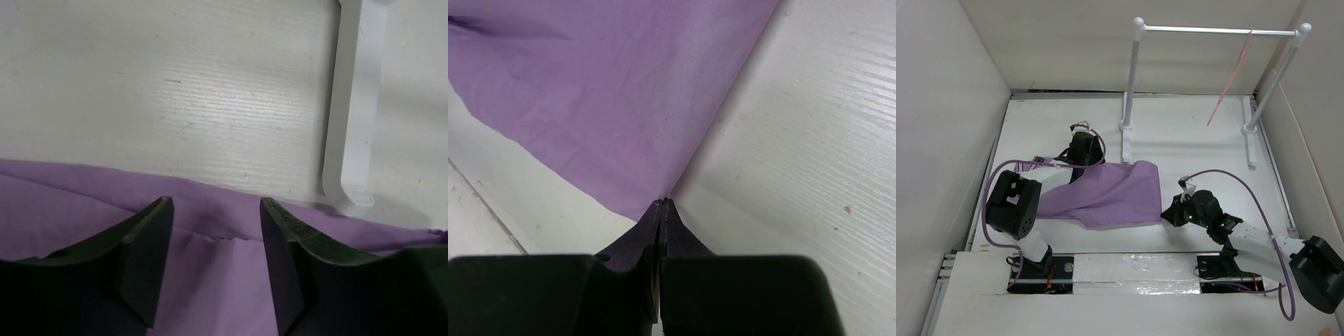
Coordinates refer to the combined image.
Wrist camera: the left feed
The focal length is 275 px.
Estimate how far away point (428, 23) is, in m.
0.244
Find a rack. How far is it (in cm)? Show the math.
Pixel: (350, 140)
Endpoints: (330, 104), (376, 108)
Size in the image = √((376 − 330)² + (108 − 104)²) = 46 px
Real size ≈ 3.3 cm
Depth = focal length × real size ÷ size in the image = 275 × 3.3 ÷ 46 = 19.7 cm
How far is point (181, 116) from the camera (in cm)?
18.3
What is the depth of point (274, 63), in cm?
20.1
